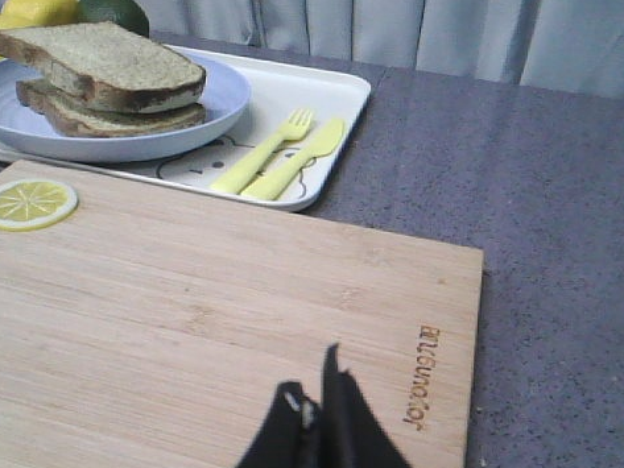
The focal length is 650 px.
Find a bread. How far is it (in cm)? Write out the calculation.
Position in the image: (100, 62)
Opposite edges: (16, 29), (188, 103)
Apparent size = √((188 − 16)² + (103 − 29)²) = 187 px
Actual size ≈ 14.5 cm
Depth = focal length × actual size ÷ apparent size = 650 × 14.5 ÷ 187 = 50.4 cm
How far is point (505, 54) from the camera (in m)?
0.697
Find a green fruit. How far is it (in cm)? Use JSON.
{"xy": [106, 3], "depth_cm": 62.9}
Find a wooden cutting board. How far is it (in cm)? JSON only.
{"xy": [89, 364], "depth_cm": 31.2}
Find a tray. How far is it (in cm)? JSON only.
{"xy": [281, 87], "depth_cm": 64.8}
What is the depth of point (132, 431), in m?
0.281
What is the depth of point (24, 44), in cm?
49.3
